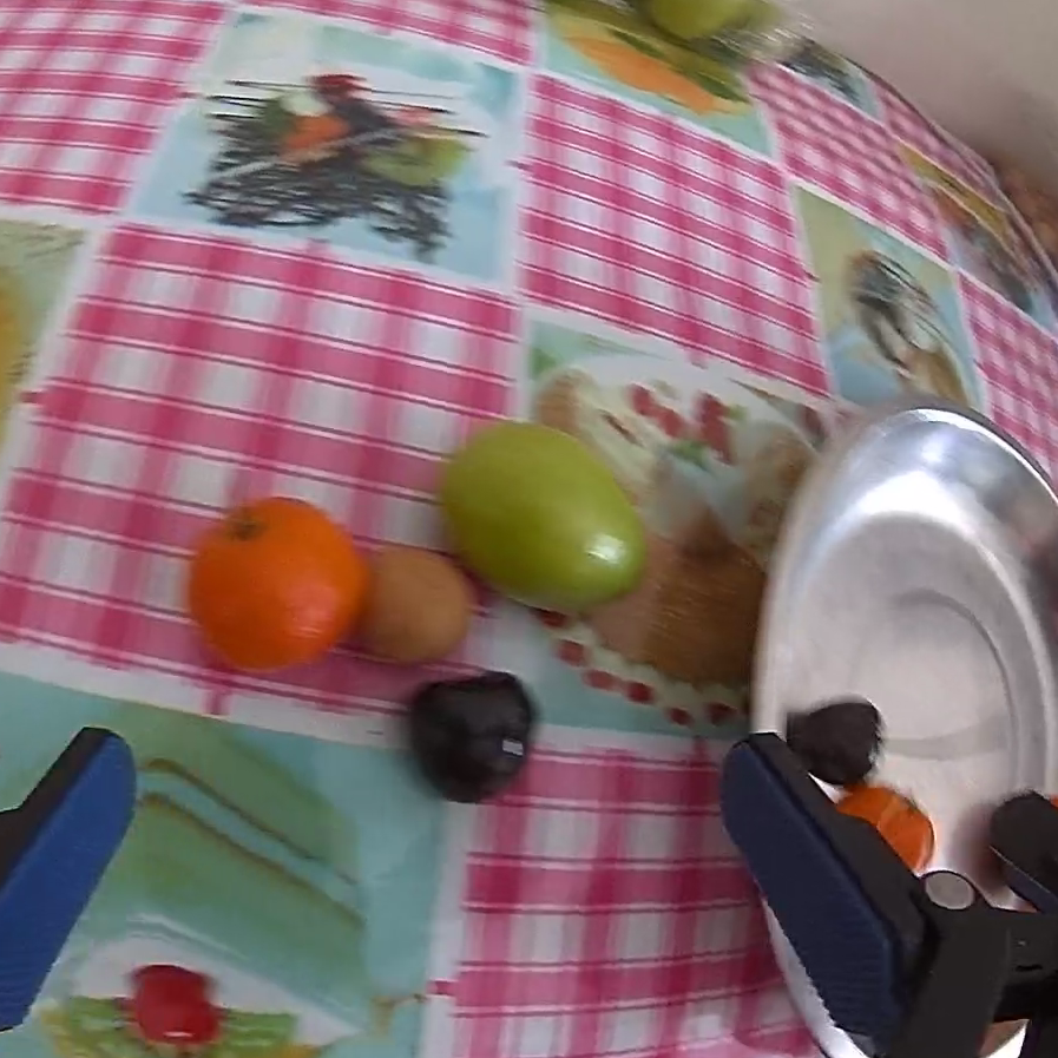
estimated depth of the green fruit at (537, 516)	15 cm
camera range to the dark cherry at (471, 728)	15 cm
width of the green fruit at (537, 516)	5 cm
viewer distance to the small brown fruit at (419, 600)	15 cm
